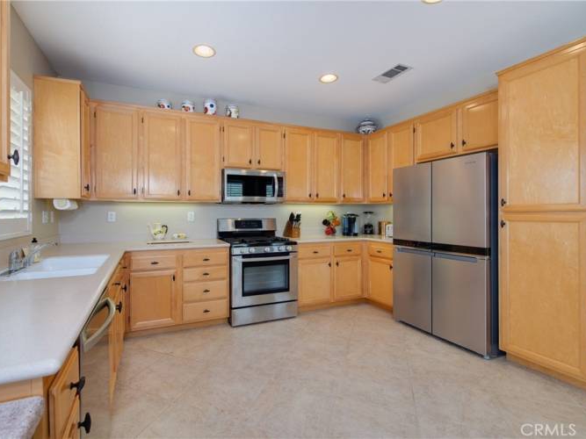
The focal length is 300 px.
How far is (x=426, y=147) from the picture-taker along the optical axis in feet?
11.2

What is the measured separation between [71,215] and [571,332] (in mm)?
4354

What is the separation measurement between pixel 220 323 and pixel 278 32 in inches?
111

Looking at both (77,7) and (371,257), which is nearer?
(77,7)

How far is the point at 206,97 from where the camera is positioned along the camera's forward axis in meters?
3.51

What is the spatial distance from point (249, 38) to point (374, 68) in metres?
1.27

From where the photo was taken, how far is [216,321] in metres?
3.17

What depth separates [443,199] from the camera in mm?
2878

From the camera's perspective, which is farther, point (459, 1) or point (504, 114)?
point (504, 114)

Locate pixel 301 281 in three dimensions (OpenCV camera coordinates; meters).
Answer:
(0.09, 0.74, 3.58)

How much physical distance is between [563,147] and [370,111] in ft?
7.98

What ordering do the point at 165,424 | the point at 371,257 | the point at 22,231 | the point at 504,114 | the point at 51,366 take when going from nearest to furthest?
the point at 51,366 → the point at 165,424 → the point at 22,231 → the point at 504,114 → the point at 371,257

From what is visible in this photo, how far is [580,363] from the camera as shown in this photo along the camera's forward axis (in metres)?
2.13

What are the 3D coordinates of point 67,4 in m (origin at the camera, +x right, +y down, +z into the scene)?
(-1.52, -1.44, 1.91)

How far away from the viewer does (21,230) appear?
201 centimetres

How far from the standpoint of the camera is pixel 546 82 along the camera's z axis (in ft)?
7.40

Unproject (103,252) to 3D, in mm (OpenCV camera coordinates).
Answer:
(-1578, 274, 2381)

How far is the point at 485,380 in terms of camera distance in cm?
226

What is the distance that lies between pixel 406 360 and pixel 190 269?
2.13 m

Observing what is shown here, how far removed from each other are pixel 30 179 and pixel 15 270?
3.04ft

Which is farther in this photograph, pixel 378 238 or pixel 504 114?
pixel 378 238

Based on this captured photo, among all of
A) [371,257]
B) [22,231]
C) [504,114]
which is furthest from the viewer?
[371,257]

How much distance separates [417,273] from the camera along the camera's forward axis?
314 centimetres
